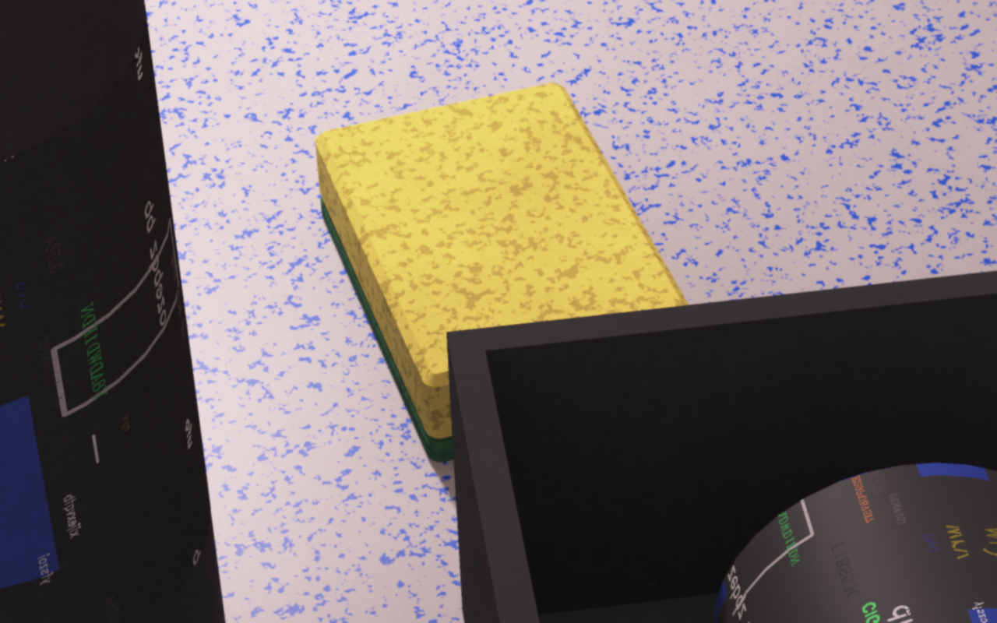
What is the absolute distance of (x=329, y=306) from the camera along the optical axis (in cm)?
68.5

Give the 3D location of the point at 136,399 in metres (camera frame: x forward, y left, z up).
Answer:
(0.525, 0.063, -0.015)

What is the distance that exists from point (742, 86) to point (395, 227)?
120 millimetres

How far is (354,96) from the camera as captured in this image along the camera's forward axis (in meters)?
0.75

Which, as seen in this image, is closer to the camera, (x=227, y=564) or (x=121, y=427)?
(x=121, y=427)

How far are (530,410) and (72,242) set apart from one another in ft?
0.36

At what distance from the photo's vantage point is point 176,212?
0.71 m

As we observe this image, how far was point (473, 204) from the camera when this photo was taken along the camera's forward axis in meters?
0.67

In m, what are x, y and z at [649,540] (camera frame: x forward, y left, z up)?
(0.595, -0.030, -0.045)

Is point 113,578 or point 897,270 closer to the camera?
point 113,578

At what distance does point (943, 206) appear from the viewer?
0.71 metres

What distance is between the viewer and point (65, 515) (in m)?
0.53

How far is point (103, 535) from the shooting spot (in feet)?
1.75

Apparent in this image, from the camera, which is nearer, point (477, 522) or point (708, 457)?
point (477, 522)

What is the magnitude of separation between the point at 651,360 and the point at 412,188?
128 mm

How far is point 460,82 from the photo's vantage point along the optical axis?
2.460 ft

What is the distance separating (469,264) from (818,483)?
105mm
